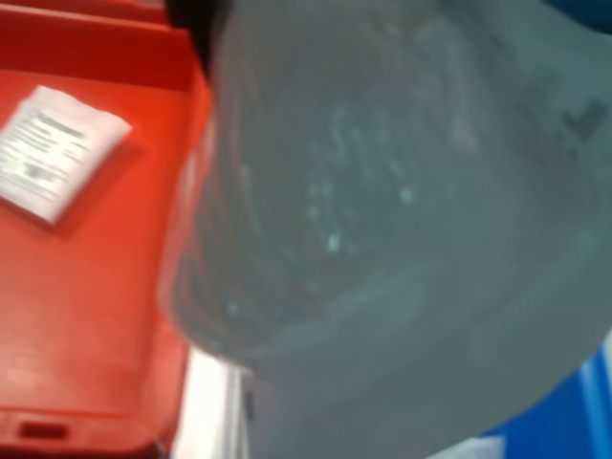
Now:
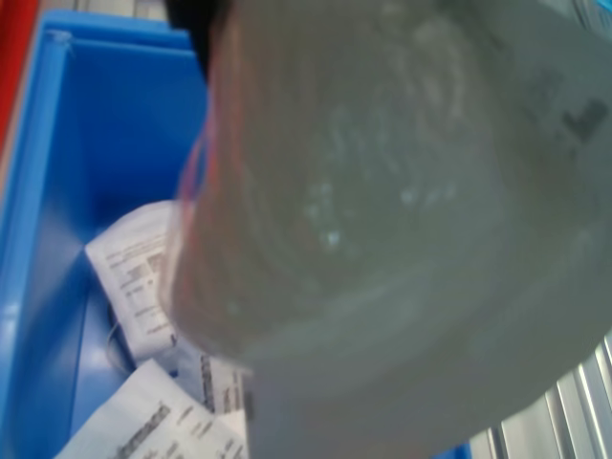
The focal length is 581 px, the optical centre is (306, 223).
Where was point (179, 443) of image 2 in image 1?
out of view
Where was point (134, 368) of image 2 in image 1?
out of view
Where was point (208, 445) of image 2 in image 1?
out of view
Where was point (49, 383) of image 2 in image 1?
out of view
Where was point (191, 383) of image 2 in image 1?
out of view
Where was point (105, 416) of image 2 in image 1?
out of view
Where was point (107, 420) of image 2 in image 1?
out of view
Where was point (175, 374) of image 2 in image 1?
out of view
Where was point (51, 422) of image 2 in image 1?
out of view
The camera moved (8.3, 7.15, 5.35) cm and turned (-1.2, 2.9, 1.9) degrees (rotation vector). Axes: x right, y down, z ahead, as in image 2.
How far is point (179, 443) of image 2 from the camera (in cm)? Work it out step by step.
Match in image 1: out of view, so can't triangulate
Depth ≈ 22.5 cm
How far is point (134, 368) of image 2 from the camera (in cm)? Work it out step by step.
Match in image 1: out of view, so can't triangulate
Depth ≈ 29.1 cm
